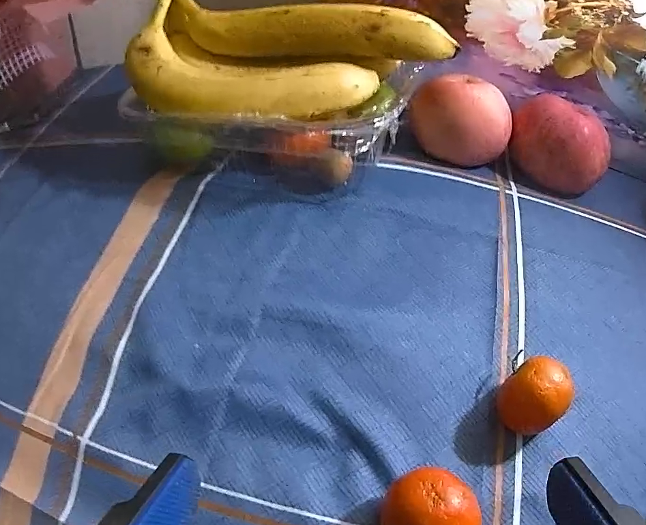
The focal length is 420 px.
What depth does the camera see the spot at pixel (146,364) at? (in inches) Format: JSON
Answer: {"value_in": 7.4}
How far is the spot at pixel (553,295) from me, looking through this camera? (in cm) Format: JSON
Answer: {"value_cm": 21.5}
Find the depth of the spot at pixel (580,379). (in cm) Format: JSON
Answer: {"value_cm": 18.2}
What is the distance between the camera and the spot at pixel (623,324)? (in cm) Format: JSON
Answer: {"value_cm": 20.3}
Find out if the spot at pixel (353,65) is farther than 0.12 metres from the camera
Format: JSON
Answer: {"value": true}
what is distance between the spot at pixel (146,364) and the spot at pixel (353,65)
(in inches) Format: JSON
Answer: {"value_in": 8.2}
